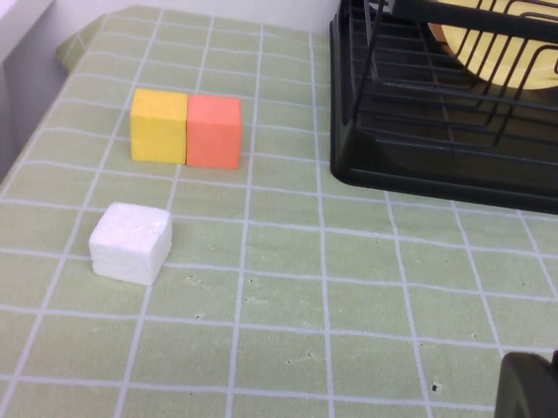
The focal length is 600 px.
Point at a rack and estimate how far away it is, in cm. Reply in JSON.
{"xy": [420, 127], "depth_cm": 46.8}
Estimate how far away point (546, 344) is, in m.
0.34
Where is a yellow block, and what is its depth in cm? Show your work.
Position in the image: (159, 111)
Edge pixels: (157, 161), (159, 91)
Size in pixels = √((159 − 157)² + (161 − 91)²) = 70 px
Actual size ≈ 4.9 cm
Depth = focal length × actual size / size in pixels = 600 × 4.9 / 70 = 42.0 cm
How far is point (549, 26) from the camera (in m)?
0.35
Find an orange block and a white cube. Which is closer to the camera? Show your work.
Orange block: at (214, 116), depth ≈ 40.6 cm
White cube: at (131, 239), depth ≈ 32.1 cm
Depths: 32.1 < 40.6
Closer to the camera: white cube
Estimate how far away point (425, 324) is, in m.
0.34
